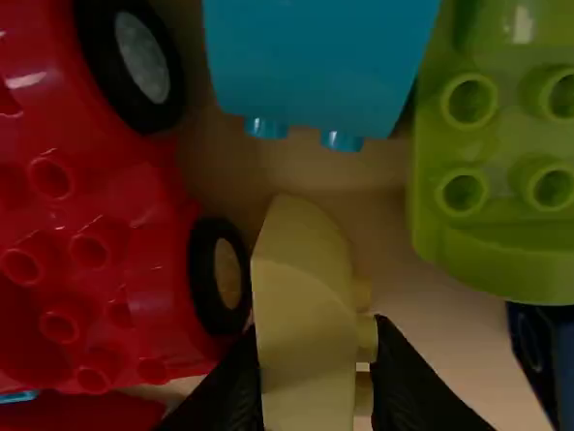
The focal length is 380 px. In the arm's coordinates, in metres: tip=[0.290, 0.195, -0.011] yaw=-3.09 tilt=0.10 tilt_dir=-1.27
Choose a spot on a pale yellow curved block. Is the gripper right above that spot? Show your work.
Pale yellow curved block: pixel (305, 345)
Spot straight below the gripper: (320, 339)
Gap right in the image ≈ -0.003 m
Gap up in the image ≈ 0.013 m
Image right, in the arm's axes = (cos(yaw), sin(yaw)) = (cos(-3.09), sin(-3.09)) = (-0.999, -0.052)
Image up, in the arm's axes = (-sin(yaw), cos(yaw)) = (0.052, -0.999)
Move = gap right × image right + gap up × image up = -0.003 × (-0.999, -0.052) + 0.013 × (0.052, -0.999) = (0.004, -0.013) m
New position = tip + move = (0.290, 0.195) + (0.004, -0.013) = (0.294, 0.182) m
Distance to move = √(0.004² + (-0.013)²) = 0.014 m
Lined up (within 0.02 m)? 0.014 < 0.02, so yes
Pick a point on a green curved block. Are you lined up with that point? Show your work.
Green curved block: pixel (465, 241)
Spot straight below the gripper: (320, 339)
Gap right in the image ≈ 0.027 m
Gap up in the image ≈ 0.034 m
Image right, in the arm's axes = (cos(yaw), sin(yaw)) = (cos(-3.09), sin(-3.09)) = (-0.999, -0.052)
Image up, in the arm's axes = (-sin(yaw), cos(yaw)) = (0.052, -0.999)
Move = gap right × image right + gap up × image up = 0.027 × (-0.999, -0.052) + 0.034 × (0.052, -0.999) = (-0.025, -0.035) m
New position = tip + move = (0.290, 0.195) + (-0.025, -0.035) = (0.265, 0.160) m
Distance to move = √((-0.025)² + (-0.035)²) = 0.043 m
Lined up (within 0.02 m)? 0.043 ≥ 0.02, so no
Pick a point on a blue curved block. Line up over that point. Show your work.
Blue curved block: pixel (319, 44)
Spot straight below the gripper: (320, 339)
Gap right in the image ≈ 0.000 m
Gap up in the image ≈ 0.067 m
Image right, in the arm's axes = (cos(yaw), sin(yaw)) = (cos(-3.09), sin(-3.09)) = (-0.999, -0.052)
Image up, in the arm's axes = (-sin(yaw), cos(yaw)) = (0.052, -0.999)
Move = gap right × image right + gap up × image up = 0.000 × (-0.999, -0.052) + 0.067 × (0.052, -0.999) = (0.003, -0.067) m
New position = tip + move = (0.290, 0.195) + (0.003, -0.067) = (0.293, 0.128) m
Distance to move = √(0.003² + (-0.067)²) = 0.067 m
Already lined up (within 0.02 m)? 0.067 ≥ 0.02, so no
